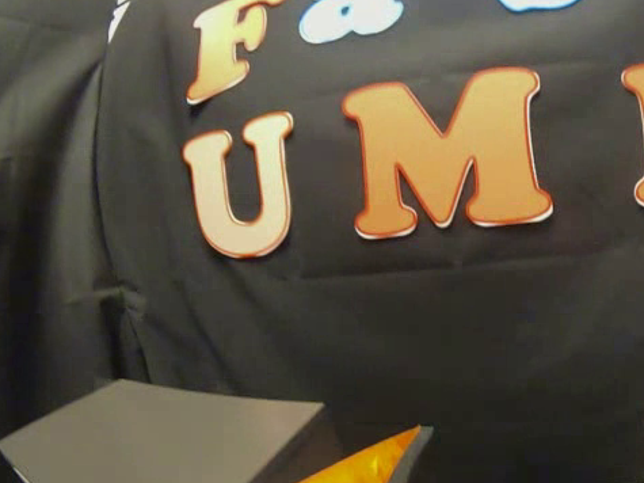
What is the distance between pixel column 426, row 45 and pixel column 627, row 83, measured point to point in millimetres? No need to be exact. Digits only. 413
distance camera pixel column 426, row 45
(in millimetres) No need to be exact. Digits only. 819
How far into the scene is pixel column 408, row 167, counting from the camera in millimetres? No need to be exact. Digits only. 822
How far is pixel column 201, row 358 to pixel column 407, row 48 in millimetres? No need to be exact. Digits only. 1016
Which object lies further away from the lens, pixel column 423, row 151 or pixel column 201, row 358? pixel column 201, row 358
